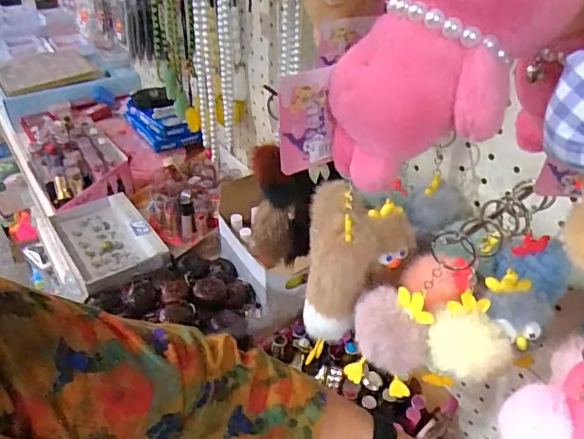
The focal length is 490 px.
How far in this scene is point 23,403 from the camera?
0.792 feet

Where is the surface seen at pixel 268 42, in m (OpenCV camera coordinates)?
(-0.030, -0.227, 0.630)

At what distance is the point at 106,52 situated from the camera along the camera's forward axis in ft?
3.59

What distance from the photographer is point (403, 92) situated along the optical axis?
191 mm

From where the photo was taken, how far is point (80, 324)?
0.943 ft

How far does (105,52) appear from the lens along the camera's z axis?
1.10m

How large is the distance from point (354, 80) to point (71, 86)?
101.3 centimetres

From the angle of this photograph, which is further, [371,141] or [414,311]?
[414,311]

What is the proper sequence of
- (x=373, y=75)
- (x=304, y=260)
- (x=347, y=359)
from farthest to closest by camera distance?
(x=347, y=359)
(x=304, y=260)
(x=373, y=75)

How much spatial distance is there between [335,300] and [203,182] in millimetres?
414

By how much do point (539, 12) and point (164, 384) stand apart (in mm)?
281

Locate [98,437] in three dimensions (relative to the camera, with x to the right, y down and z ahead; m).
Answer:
(-0.112, 0.126, 0.284)

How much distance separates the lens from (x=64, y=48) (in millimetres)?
1243

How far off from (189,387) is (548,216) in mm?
297

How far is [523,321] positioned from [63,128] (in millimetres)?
810

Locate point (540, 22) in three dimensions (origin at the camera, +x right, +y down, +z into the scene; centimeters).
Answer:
(8.9, -7.0, 17.4)

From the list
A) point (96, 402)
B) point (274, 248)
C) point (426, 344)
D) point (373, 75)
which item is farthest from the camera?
point (274, 248)

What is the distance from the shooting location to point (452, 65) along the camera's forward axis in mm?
184

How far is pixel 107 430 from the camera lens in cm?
28.5

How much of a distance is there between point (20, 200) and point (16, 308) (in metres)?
1.21

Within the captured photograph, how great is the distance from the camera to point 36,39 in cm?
130.2

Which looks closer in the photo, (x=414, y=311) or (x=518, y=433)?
(x=518, y=433)

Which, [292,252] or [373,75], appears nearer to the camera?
[373,75]
